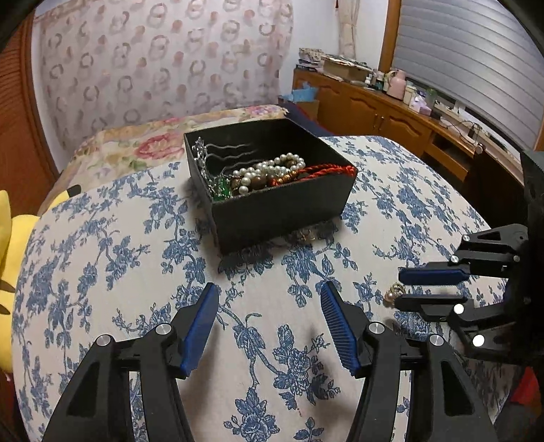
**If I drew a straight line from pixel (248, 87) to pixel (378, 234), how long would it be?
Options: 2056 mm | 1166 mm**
2056 mm

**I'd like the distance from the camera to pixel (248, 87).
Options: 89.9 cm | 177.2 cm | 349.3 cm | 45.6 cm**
177.2 cm

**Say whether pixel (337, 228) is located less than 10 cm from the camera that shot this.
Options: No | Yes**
No

